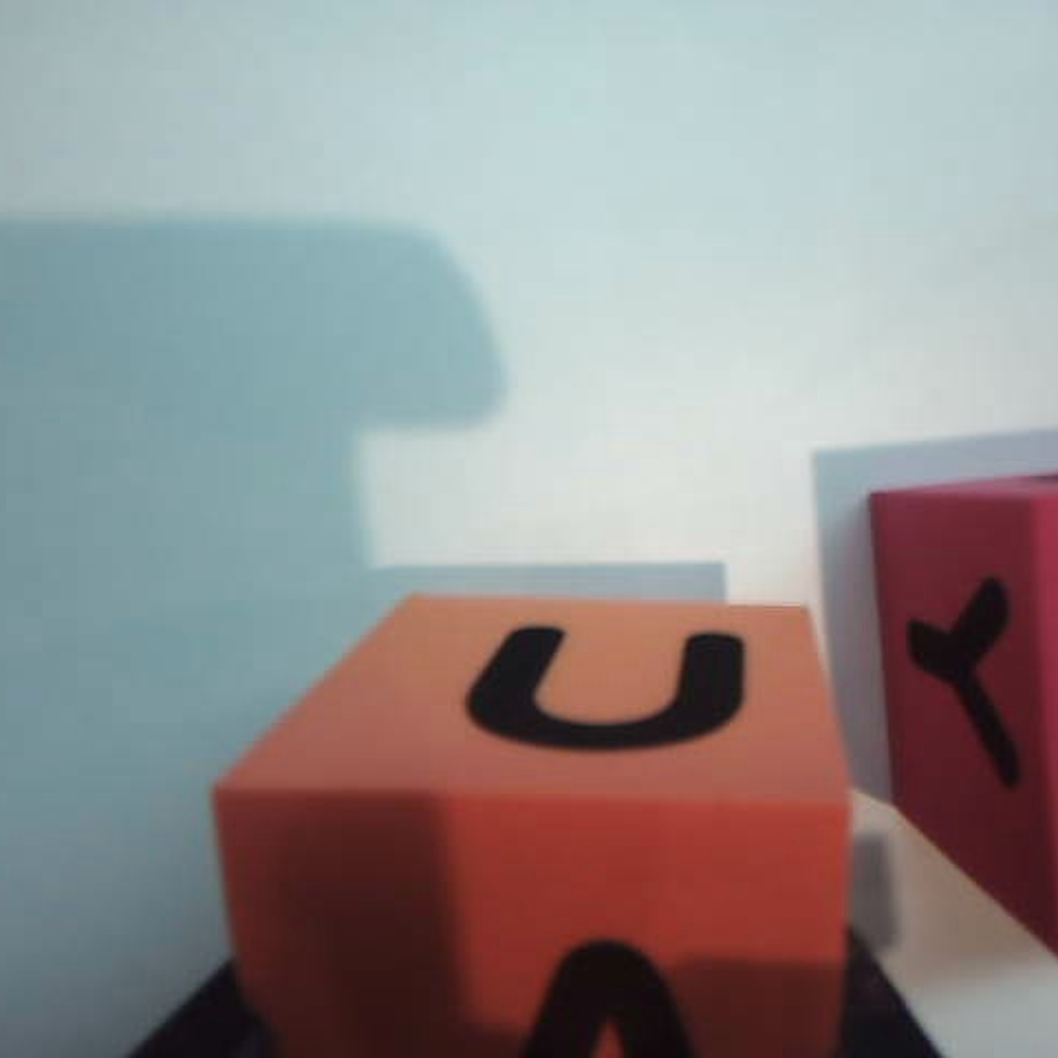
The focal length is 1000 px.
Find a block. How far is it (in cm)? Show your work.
Location: (545, 827)
Edge pixels: (219, 826), (847, 826)
Size in pixels = 847 - 219 = 628 px
Real size ≈ 4.9 cm
Depth = focal length * real size / size in pixels = 1000 * 4.9 / 628 = 7.8 cm
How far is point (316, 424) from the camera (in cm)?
14.5
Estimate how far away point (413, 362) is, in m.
0.146
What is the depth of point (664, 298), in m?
0.149
